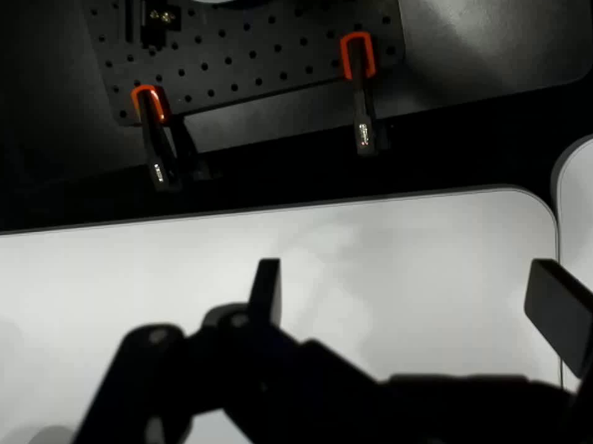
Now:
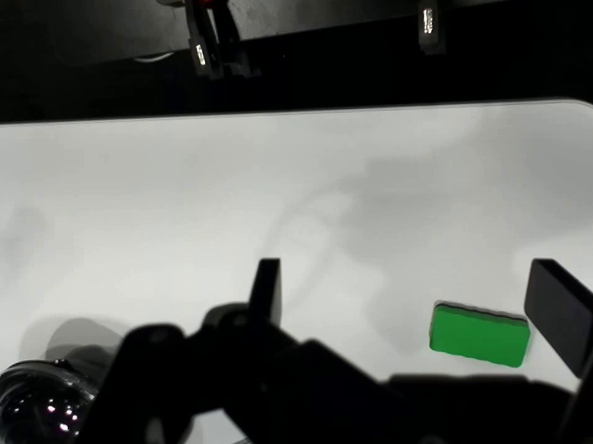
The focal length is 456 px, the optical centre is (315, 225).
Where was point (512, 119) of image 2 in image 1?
[458, 205]
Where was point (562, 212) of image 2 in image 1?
[517, 287]
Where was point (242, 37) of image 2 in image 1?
[199, 150]
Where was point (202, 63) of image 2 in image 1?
[160, 180]
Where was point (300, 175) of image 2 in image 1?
hidden
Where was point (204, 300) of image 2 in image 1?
hidden
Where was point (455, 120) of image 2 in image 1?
[405, 209]
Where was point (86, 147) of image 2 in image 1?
[57, 255]
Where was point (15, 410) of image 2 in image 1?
out of view
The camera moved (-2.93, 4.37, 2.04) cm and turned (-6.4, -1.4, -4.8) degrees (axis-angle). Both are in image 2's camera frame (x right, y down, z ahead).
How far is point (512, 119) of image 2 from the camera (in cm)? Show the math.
Same point in image 1: (458, 205)
Lens distortion: small
Corrected for the turn = (458, 205) rotated by (6.4, 1.4, 4.8) degrees = (475, 166)
Parallax in y = 166 - 119 = 47 px
Pixels from centre = 166 - 225 = -59 px
Depth = (focal length * move down - pixels from centre * move ahead) / parallax = (456 * 4.37 - (-59) * 2.04) / 47 = (1992.72 - (-120.36)) / 47 = 2113.08 / 47 = 45.0 cm
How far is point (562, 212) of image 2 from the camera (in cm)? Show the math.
Same point in image 1: (517, 287)
Lens distortion: small
Corrected for the turn = (517, 287) rotated by (6.4, 1.4, 4.8) degrees = (524, 253)
Parallax in y = 253 - 212 = 41 px
Pixels from centre = 253 - 225 = 28 px
Depth = (focal length * move down - pixels from centre * move ahead) / parallax = (456 * 4.37 - 28 * 2.04) / 41 = (1992.72 - 57.12) / 41 = 1935.6 / 41 = 47.2 cm
